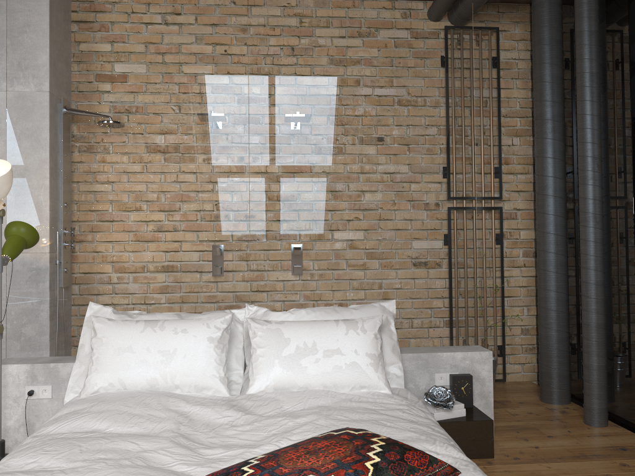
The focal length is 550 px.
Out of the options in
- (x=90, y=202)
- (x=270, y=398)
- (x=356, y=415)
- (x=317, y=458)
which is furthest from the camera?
(x=90, y=202)

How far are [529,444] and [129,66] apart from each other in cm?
318

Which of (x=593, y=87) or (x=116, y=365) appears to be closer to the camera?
(x=116, y=365)

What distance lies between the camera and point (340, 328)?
2826 mm

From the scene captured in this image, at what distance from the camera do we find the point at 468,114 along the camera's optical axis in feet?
11.3

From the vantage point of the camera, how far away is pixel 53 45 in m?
3.25

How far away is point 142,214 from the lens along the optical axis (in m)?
3.27

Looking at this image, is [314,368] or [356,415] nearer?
[356,415]

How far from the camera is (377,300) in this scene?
3.37 m

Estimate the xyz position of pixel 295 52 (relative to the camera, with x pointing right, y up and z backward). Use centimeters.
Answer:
(-13, 114, -337)

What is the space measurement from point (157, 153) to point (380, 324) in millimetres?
1650

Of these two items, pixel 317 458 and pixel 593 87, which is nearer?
pixel 317 458

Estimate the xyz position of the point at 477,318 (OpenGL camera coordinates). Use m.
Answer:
(0.99, -0.50, -3.42)

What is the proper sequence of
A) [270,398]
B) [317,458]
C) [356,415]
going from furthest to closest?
[270,398] > [356,415] > [317,458]

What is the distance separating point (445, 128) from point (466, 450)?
1.88m

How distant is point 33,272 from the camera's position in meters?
3.21

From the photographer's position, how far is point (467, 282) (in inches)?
135

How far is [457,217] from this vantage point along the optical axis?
3.43m

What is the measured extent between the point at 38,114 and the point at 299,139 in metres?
1.54

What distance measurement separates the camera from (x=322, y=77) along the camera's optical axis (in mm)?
3378

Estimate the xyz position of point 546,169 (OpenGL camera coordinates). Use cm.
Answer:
(162, 48, -389)

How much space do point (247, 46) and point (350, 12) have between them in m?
0.67

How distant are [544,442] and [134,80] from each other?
316 cm
